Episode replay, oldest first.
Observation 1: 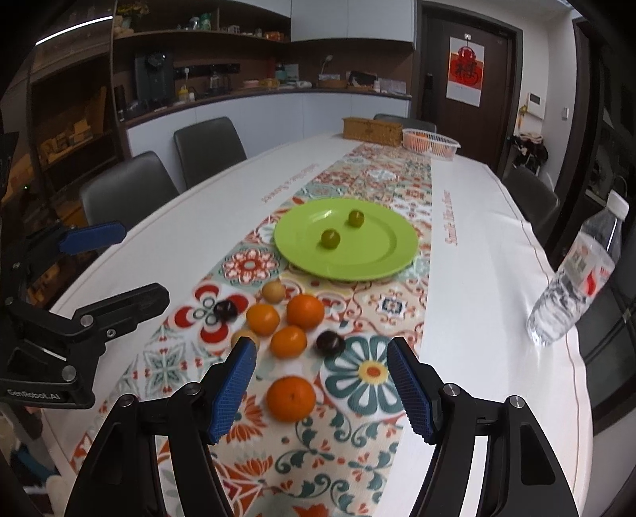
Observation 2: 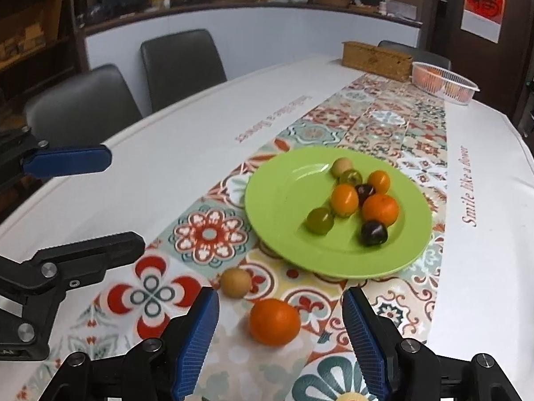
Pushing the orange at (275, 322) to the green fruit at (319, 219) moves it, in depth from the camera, farther
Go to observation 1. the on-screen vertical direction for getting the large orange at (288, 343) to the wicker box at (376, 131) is up
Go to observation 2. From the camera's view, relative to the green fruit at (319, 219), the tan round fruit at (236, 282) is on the left.
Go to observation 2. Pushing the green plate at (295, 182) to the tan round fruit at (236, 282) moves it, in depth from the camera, closer
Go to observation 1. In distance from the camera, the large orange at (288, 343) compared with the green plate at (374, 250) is closer.
